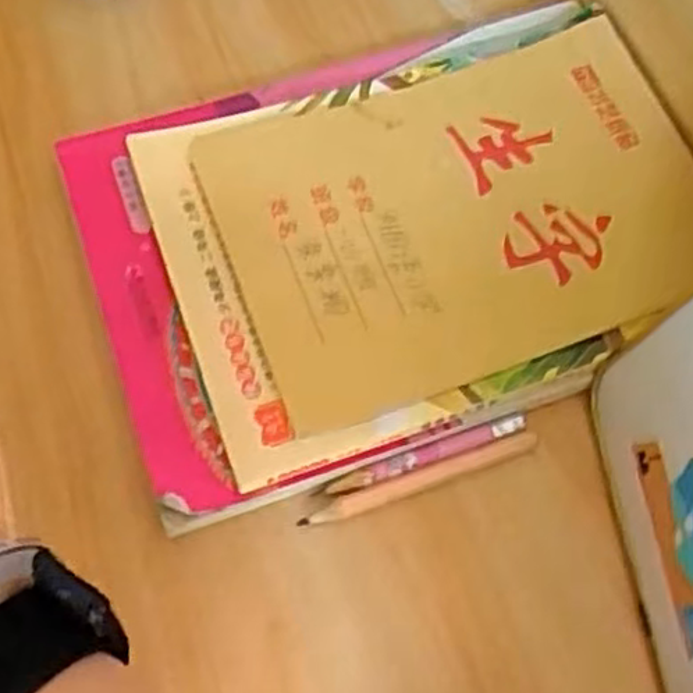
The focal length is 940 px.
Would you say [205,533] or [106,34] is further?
[106,34]

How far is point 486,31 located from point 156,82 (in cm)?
15.0

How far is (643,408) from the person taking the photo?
0.321 m

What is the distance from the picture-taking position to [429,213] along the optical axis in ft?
1.194

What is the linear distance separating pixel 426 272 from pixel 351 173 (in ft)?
0.175

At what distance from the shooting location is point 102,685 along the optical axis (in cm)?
21.2

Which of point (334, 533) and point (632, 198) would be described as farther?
point (632, 198)

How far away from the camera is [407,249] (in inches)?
14.00

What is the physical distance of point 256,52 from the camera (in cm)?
43.2

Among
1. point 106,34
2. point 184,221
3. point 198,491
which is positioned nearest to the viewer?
point 198,491

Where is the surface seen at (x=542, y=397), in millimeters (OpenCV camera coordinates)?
(73, 19, 350)

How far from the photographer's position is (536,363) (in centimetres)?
34.3

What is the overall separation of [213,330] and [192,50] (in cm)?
15.5

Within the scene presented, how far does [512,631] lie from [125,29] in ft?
1.018

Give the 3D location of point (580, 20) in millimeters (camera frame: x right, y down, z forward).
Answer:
(102, -143, 406)

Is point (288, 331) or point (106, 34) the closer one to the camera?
point (288, 331)

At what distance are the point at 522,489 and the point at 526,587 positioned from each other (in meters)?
0.035

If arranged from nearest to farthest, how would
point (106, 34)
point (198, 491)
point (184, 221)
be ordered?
point (198, 491) < point (184, 221) < point (106, 34)

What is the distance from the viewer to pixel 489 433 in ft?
1.127

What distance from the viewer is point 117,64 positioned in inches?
16.67

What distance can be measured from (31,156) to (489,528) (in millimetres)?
236

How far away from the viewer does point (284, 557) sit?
1.072ft

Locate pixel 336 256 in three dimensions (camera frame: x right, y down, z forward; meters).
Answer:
(-0.004, -0.034, 0.355)
